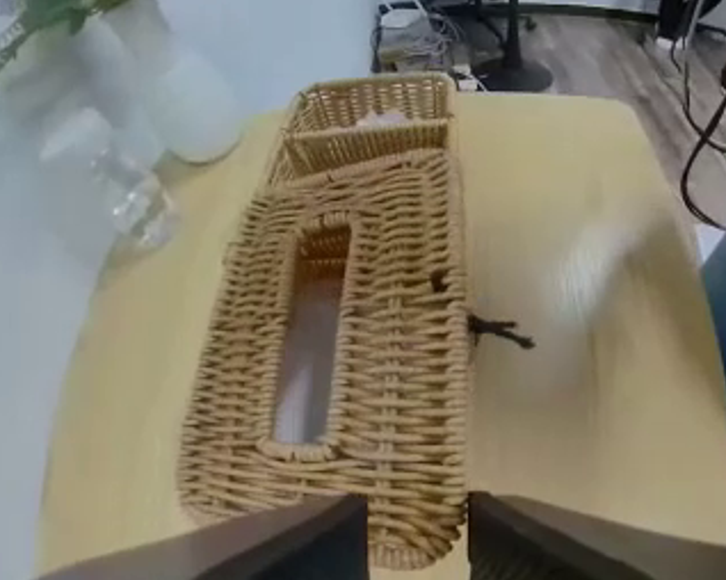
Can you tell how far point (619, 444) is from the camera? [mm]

About 172 millimeters from the camera.

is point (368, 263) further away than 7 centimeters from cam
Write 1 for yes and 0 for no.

1

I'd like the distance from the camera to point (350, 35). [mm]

Somewhere near 1246 millimeters.

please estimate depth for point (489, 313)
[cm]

Looks like 23.7 centimeters.

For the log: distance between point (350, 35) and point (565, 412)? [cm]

They're about 153.6 centimeters apart.

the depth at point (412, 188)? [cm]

18.0 centimeters, roughly.

